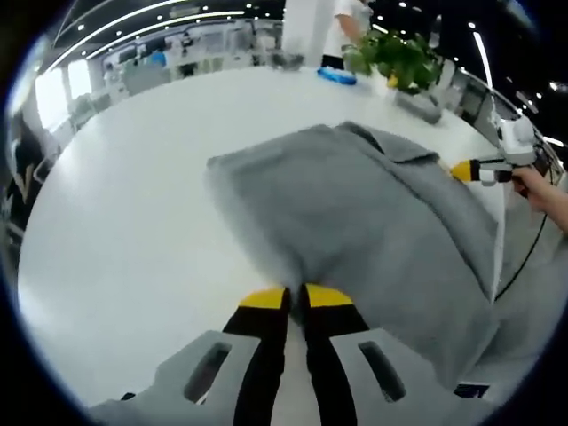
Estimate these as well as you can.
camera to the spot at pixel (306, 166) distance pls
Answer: 7.5 in
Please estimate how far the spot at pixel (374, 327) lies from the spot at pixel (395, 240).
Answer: 2.9 in
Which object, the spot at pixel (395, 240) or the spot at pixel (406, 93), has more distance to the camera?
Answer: the spot at pixel (406, 93)
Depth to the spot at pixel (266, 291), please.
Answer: 3.9 in
